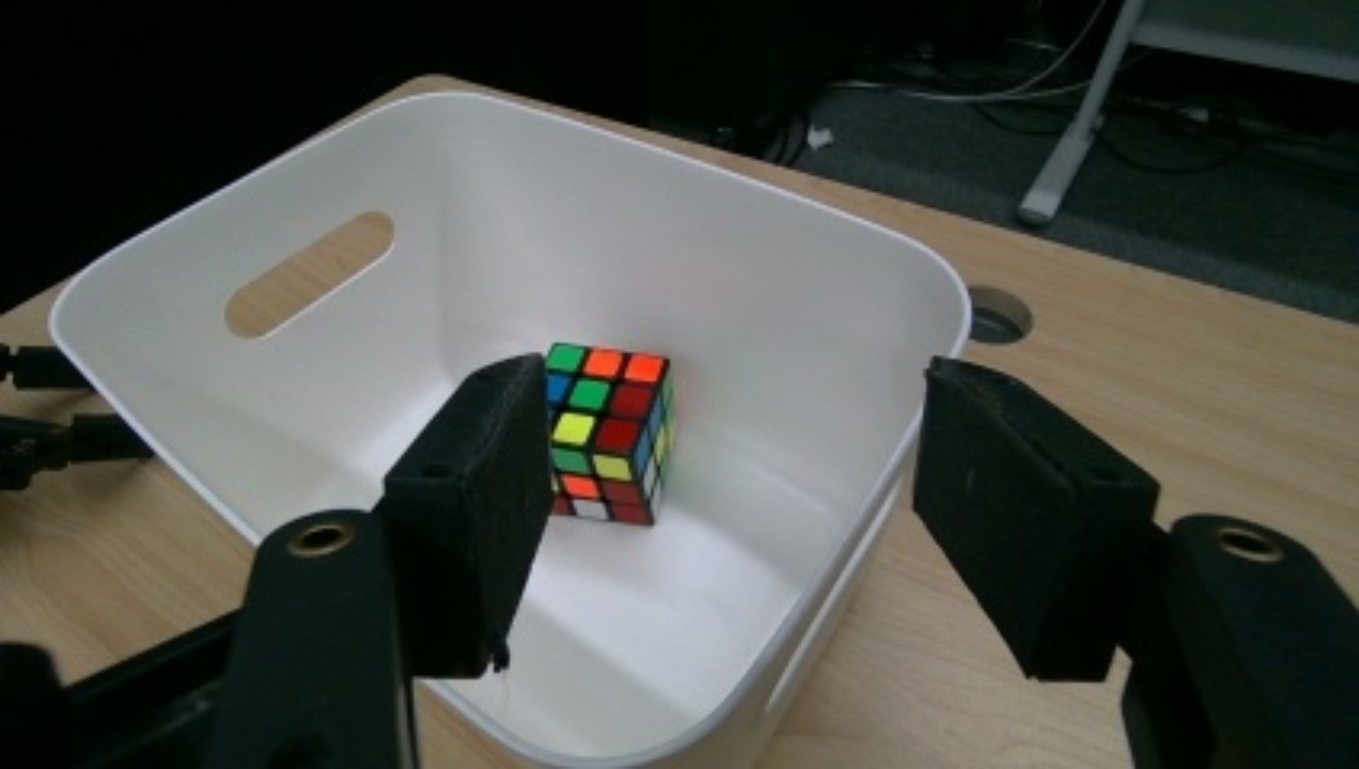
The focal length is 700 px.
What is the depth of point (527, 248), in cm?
34.3
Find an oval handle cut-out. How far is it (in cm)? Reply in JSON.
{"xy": [350, 248], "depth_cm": 47.5}
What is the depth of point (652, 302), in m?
0.315
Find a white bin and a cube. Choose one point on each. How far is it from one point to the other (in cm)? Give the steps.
White bin: pixel (581, 238), depth: about 31.8 cm
Cube: pixel (610, 392), depth: about 29.5 cm
Difference in the image plane: about 7.2 cm
Depth difference = 31.8 - 29.5 = 2.3 cm
Straight-line distance = sqrt(difference in the image plane^2 + depth difference^2) = sqrt(7.2^2 + 2.3^2) = 7.6 cm
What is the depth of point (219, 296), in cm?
27.1
